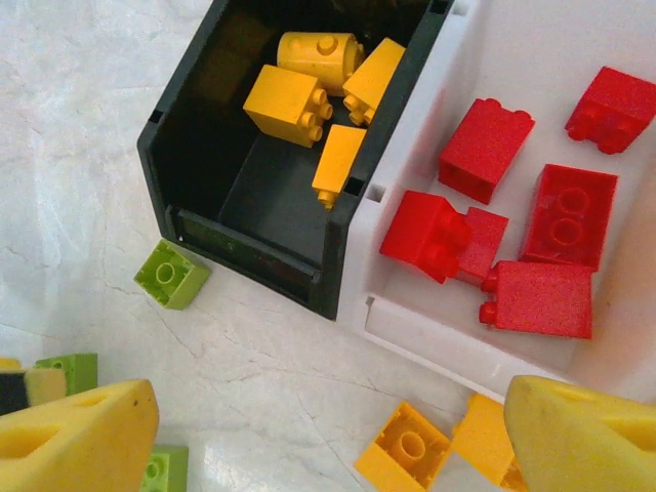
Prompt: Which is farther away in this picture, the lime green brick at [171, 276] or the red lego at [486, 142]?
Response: The lime green brick

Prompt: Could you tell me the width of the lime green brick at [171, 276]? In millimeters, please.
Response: 37 mm

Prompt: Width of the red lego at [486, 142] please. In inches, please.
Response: 1.2 in

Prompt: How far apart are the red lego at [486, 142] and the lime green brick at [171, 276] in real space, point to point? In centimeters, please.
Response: 19.9 cm

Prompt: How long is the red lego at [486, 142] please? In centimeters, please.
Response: 4.6 cm

